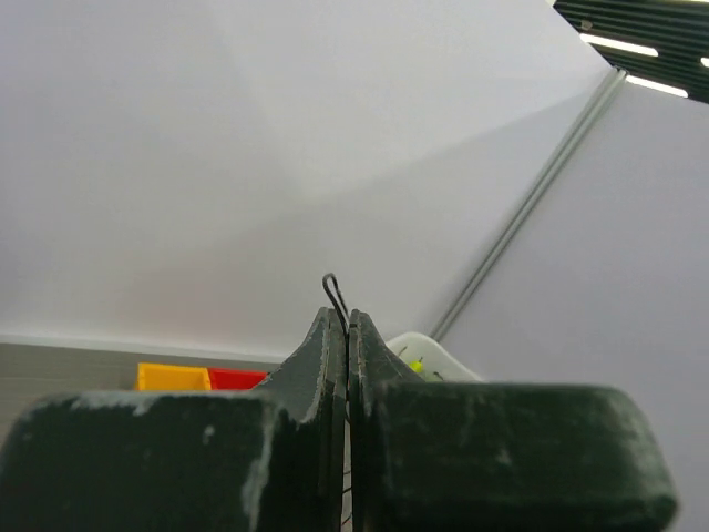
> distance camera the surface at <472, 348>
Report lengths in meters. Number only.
1.181
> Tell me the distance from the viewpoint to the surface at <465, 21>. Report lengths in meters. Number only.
0.791
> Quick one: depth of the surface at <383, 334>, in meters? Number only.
1.156
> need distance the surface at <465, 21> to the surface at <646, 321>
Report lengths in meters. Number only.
0.679
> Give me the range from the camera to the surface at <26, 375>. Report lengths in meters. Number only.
0.700
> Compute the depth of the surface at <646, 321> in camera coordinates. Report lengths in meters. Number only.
0.859
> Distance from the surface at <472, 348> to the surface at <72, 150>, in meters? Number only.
0.997
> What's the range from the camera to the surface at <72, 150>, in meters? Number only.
0.645
